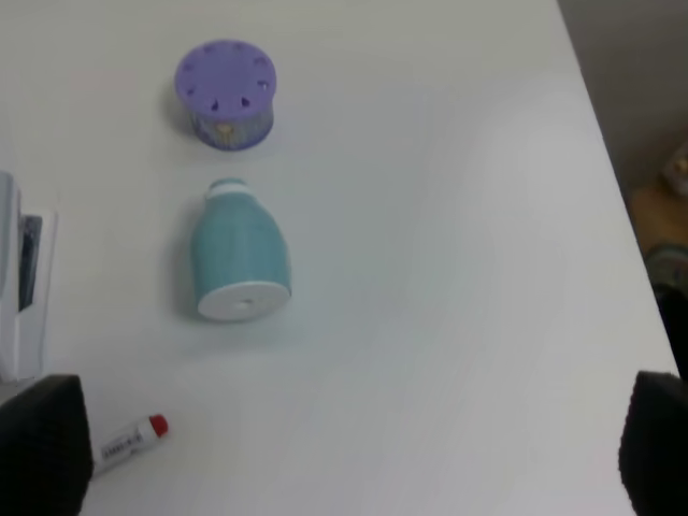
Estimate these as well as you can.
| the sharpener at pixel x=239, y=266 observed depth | 39.1 centimeters |
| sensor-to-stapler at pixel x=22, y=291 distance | 44.5 centimeters |
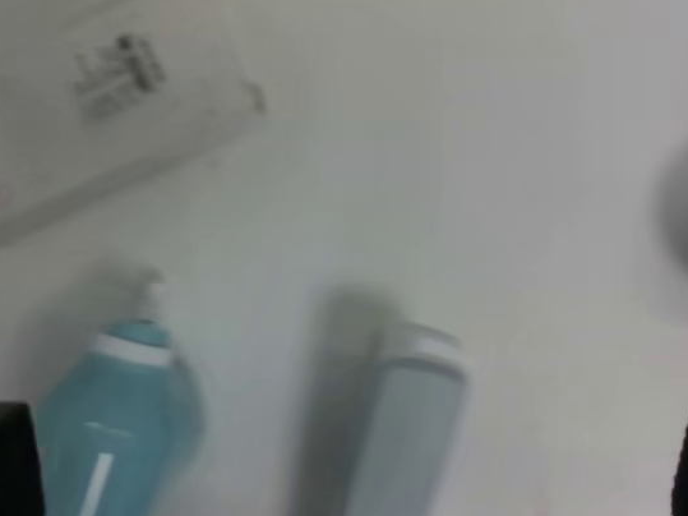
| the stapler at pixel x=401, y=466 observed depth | 30.9 centimeters |
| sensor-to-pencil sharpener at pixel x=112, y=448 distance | 30.6 centimeters |
